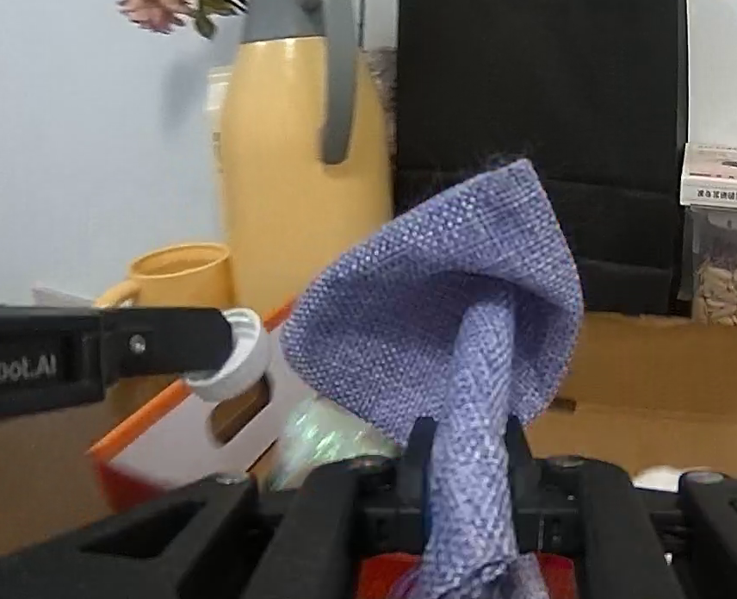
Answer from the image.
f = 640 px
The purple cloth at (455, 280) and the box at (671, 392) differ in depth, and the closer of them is the purple cloth.
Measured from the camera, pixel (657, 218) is 465 millimetres away.
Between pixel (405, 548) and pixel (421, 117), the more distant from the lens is pixel (421, 117).
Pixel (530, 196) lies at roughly 131 millimetres from the camera.
